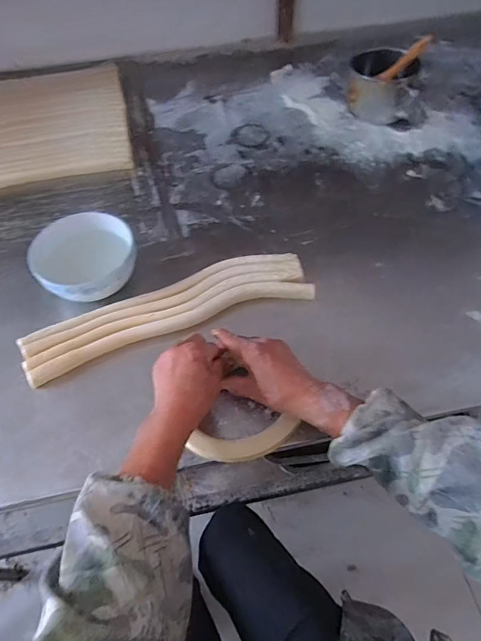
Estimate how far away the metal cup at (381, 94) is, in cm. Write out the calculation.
Endpoints: (383, 47), (383, 125)
Actual size: about 16.8 cm
Size in the image = 125 - 47 = 78 px
Focal length: about 410 px
Distance from the camera = focal length * actual size / size in the image = 410 * 16.8 / 78 = 88.3 cm
